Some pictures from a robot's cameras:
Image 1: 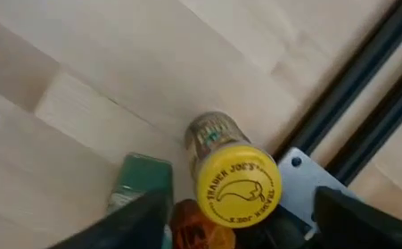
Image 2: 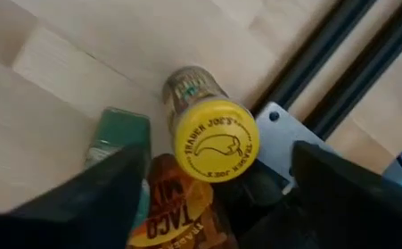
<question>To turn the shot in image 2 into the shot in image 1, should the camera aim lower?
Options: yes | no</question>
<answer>no</answer>
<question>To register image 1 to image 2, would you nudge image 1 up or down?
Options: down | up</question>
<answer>up</answer>
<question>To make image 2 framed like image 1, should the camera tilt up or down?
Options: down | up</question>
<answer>up</answer>
